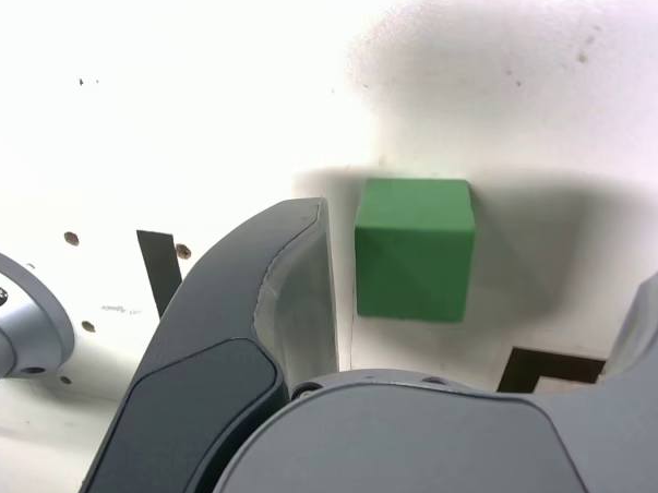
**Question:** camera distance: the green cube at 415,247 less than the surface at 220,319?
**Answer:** No.

